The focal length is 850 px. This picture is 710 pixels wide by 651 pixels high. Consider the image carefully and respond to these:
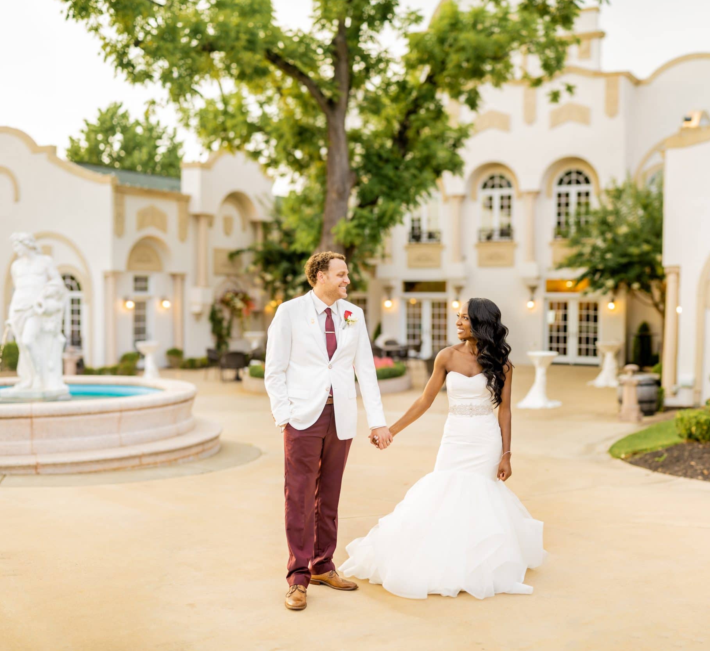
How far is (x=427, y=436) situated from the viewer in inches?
474

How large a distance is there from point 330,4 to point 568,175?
1290cm

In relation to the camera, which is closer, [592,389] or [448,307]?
[592,389]

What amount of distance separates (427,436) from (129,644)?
8.06 metres

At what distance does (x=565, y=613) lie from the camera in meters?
4.63

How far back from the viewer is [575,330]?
2587 cm

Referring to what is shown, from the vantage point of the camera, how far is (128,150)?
43814 millimetres

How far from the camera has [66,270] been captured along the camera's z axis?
2371cm

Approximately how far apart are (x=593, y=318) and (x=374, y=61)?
12592 mm

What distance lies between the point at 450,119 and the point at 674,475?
12.6 m

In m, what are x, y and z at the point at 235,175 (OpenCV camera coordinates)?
(-3.75, -4.71, 26.57)

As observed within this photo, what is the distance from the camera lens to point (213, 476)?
886 centimetres

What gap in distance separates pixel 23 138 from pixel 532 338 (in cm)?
1606

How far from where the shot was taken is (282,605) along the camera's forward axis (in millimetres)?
4787

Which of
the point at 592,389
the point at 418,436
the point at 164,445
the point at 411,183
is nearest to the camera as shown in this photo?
the point at 164,445

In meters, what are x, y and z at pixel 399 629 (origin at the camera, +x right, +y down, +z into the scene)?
(0.23, 1.55, 4.42)

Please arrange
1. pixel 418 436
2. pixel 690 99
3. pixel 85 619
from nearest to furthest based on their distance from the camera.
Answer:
1. pixel 85 619
2. pixel 418 436
3. pixel 690 99

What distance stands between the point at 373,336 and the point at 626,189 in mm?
9286

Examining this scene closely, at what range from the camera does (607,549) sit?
594 cm

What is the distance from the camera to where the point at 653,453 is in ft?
33.7

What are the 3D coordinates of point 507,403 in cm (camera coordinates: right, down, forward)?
(95, 48, 528)

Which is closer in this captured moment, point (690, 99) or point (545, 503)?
point (545, 503)
